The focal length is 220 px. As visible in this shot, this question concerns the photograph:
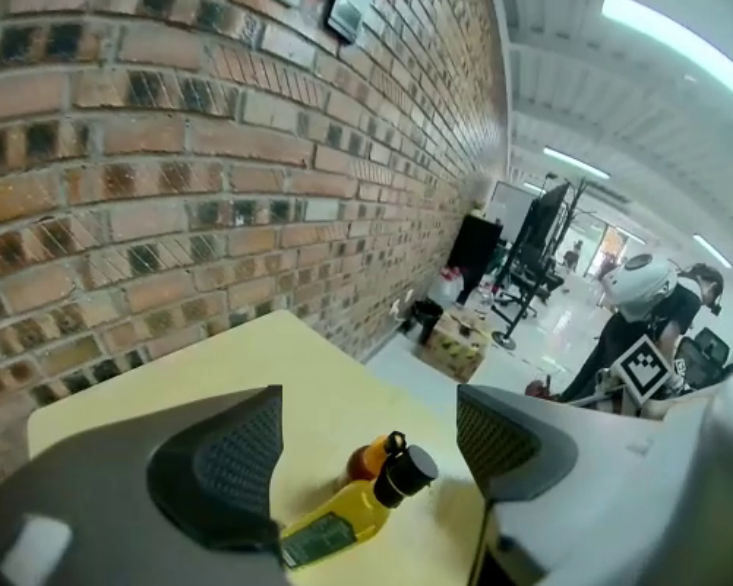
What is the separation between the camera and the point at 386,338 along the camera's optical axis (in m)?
1.607

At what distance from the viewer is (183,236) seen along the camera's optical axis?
29.1 cm

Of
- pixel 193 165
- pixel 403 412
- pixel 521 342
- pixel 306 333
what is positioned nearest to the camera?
pixel 193 165

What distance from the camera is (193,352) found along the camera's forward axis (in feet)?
1.208

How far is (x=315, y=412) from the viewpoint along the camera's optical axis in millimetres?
347

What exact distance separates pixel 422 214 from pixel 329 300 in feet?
2.252

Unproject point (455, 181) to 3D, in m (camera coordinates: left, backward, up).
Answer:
(-0.606, -1.338, 0.752)

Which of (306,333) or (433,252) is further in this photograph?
(433,252)

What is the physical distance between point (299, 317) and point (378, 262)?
423 millimetres

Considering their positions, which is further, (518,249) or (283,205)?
(518,249)

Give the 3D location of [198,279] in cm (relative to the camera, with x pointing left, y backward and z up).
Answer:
(30.6, -34.6, 2.1)

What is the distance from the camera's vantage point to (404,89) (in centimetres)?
51.4

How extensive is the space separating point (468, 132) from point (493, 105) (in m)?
0.725

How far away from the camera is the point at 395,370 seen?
145.4cm

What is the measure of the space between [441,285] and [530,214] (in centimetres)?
151.8

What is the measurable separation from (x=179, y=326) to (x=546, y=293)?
3541 millimetres

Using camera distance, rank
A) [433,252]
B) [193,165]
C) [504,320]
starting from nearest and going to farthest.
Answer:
[193,165]
[433,252]
[504,320]

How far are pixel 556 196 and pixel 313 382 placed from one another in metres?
2.499

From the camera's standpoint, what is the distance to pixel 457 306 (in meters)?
1.872

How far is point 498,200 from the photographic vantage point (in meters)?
2.656

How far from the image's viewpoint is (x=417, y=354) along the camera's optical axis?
5.421ft

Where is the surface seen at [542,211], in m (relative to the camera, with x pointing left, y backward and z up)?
(-1.832, -1.859, 0.839)

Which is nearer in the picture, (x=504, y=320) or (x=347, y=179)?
(x=347, y=179)
